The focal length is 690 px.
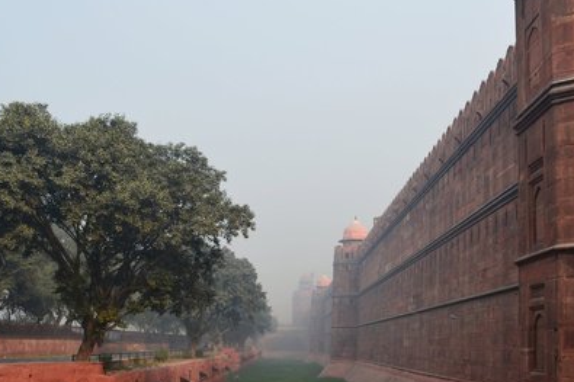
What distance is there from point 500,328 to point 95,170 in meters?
15.8

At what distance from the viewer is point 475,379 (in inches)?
903

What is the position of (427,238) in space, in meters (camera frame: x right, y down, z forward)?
(7.24, 2.46, 34.68)

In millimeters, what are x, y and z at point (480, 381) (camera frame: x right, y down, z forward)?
(6528, 6443, 22387)

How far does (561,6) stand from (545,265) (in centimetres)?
499

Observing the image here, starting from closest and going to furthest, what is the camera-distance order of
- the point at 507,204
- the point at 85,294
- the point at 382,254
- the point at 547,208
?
the point at 547,208, the point at 507,204, the point at 85,294, the point at 382,254

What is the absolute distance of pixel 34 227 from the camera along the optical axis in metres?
26.7

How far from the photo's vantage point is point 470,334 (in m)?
24.4

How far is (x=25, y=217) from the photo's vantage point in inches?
1034

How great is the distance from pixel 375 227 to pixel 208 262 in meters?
26.3

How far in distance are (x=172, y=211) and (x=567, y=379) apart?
1960 centimetres

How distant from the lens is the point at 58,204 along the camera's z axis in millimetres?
26674

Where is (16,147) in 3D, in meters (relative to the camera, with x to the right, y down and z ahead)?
(-9.71, -1.53, 26.04)

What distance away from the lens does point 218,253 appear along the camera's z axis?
31.3m

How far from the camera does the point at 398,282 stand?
42.7 m

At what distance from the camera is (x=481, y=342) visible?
22.7 m

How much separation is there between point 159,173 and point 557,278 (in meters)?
19.3

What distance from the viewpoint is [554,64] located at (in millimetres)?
12838

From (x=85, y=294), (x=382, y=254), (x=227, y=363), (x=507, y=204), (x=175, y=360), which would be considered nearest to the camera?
(x=507, y=204)

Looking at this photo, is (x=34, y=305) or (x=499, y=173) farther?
(x=34, y=305)

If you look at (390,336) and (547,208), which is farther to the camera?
(390,336)

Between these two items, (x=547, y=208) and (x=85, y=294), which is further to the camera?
(x=85, y=294)

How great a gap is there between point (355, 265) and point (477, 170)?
4396 centimetres
